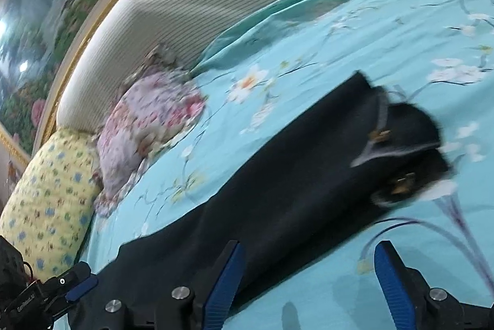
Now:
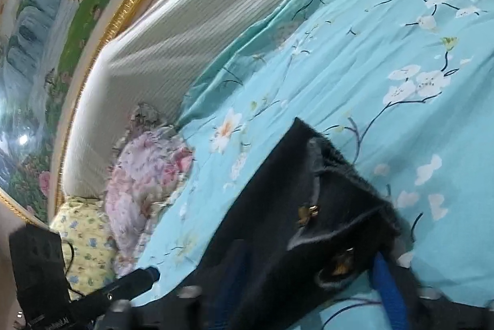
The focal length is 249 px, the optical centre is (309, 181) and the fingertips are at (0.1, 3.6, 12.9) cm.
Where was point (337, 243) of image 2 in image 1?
[403, 161]
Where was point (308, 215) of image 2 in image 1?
[380, 136]
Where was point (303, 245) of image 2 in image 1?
[376, 159]
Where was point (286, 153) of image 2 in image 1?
[343, 97]
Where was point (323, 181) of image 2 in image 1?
[394, 114]
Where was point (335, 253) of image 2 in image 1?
[394, 177]
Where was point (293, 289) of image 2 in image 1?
[350, 204]
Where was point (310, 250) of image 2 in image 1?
[380, 165]
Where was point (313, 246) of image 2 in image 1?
[385, 160]
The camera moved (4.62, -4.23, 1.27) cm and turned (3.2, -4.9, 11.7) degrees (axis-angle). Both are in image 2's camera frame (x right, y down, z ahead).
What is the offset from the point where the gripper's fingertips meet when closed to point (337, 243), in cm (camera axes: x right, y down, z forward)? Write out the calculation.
Same point in image 1: (403, 161)
Lens distortion: small
With the camera's turn undone = (403, 161) rotated by (-3.2, 4.9, -11.7) degrees = (423, 153)
Parallax in y = 153 - 243 = -90 px
Pixels from centre = 153 - 181 = -28 px
Depth = (focal length * move down - pixels from centre * move ahead) / parallax = (249 * (-4.23) - (-28) * 1.27) / (-90) = (-1053.27 - (-35.56)) / (-90) = -1017.71 / (-90) = 11.3 cm
Right of the camera = (x - centre x) * depth / focal length = (337 - 309) * 11.3 / 249 = 1.3 cm
Down from the camera = (y - centre y) * depth / focal length = (243 - 181) * 11.3 / 249 = 2.8 cm
From the fingertips = (right, down, depth) - fingertips = (1.3, 2.8, 11.3) - (0.1, 3.6, 12.9) = (1.2, -0.8, -1.6) cm
Would the fingertips close on that exact spot? maybe
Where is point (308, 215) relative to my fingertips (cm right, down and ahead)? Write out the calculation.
Same point in image 1: (380, 136)
Lens distortion: small
With the camera's turn undone = (380, 136) rotated by (-3.2, 4.9, -11.7) degrees = (393, 133)
Parallax in x = 393 - 308 = 85 px
Pixels from centre = 393 - 309 = 84 px
Depth = (focal length * move right - pixels from centre * move ahead) / parallax = (249 * 4.62 - 84 * 1.27) / 85 = (1150.38 - 106.68) / 85 = 1043.7 / 85 = 12.3 cm
Right of the camera = (x - centre x) * depth / focal length = (308 - 309) * 12.3 / 249 = 0.0 cm
Down from the camera = (y - centre y) * depth / focal length = (215 - 181) * 12.3 / 249 = 1.7 cm
From the fingertips = (right, down, depth) - fingertips = (0.0, 1.7, 12.3) - (0.1, 3.6, 12.9) = (-0.1, -1.9, -0.6) cm
Would the fingertips close on that exact spot? no
